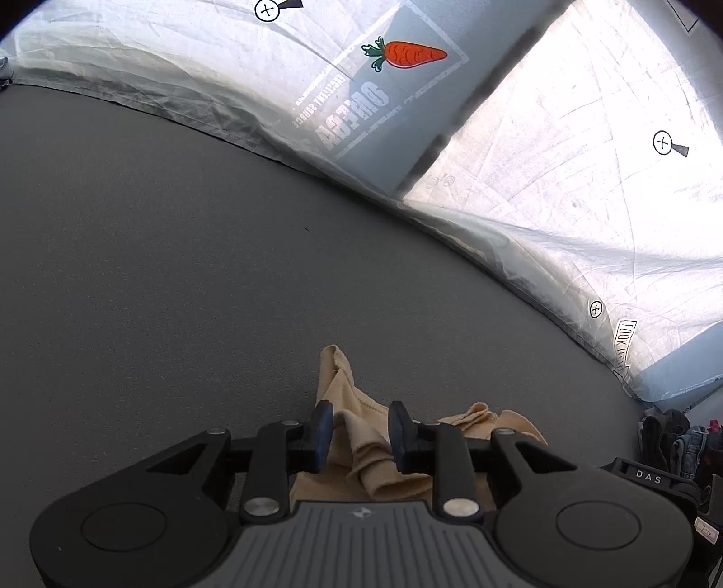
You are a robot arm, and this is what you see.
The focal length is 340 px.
What's the depth of the surface at (x=308, y=463) in this frame? [centimeters]

9.3 centimetres from the camera.

What's the depth of the surface at (x=456, y=312) in this frame? [centimeters]

33.4 centimetres from the camera.

What's the depth of the surface at (x=474, y=298) in this frame? [centimeters]

36.2 centimetres from the camera.

What's the depth of the surface at (x=605, y=448) in this frame? [centimeters]

37.9 centimetres from the camera.

